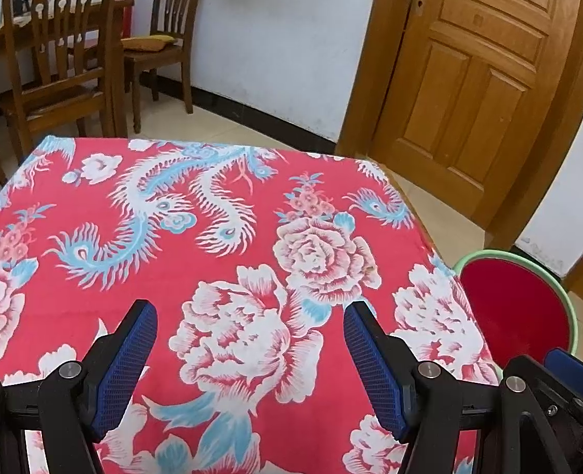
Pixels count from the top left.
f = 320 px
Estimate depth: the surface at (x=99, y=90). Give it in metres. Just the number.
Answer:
0.908
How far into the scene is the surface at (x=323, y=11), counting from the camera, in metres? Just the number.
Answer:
1.167
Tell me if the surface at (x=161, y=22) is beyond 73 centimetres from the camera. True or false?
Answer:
True.
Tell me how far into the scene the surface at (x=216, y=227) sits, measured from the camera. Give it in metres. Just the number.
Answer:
0.328
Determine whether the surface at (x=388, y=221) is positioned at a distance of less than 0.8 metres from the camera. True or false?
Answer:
True.
